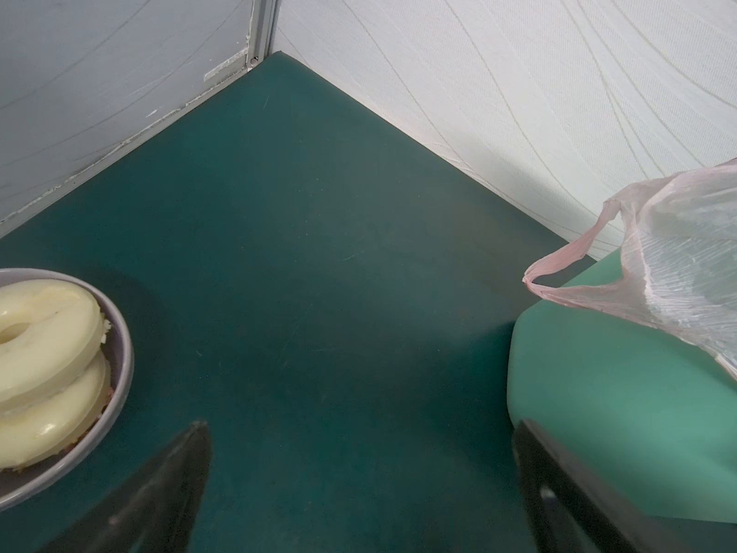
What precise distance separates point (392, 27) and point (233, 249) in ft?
1.281

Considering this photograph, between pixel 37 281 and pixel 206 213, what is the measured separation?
14.9 centimetres

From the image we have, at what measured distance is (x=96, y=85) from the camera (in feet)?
0.997

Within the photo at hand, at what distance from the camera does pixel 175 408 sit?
22.4 cm

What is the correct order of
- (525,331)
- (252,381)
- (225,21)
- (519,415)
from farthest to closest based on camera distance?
(225,21), (525,331), (519,415), (252,381)

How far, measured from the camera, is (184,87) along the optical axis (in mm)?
412

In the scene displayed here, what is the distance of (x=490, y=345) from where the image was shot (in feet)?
1.277

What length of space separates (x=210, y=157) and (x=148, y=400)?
24.8 centimetres

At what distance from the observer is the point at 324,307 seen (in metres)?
0.316

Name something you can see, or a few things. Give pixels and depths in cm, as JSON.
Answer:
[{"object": "greyish bowl", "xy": [124, 355], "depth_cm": 19.0}, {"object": "crinkly pink bag", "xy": [713, 250], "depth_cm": 20.2}, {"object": "mint-green bin", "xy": [641, 421], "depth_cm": 23.9}, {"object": "dark green mat", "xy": [306, 239], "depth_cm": 34.9}]

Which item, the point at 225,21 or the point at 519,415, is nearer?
the point at 519,415

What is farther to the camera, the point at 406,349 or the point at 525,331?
the point at 525,331

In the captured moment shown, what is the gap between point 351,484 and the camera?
0.250 meters

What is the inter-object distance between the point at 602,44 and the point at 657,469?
45.9 centimetres

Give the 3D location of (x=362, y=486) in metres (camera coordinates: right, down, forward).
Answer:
(-0.006, 0.157, 0.252)

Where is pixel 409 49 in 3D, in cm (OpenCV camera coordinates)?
(6.2, -32.6, 46.7)

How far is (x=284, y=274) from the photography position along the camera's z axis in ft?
1.033

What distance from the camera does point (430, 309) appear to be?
1.234ft
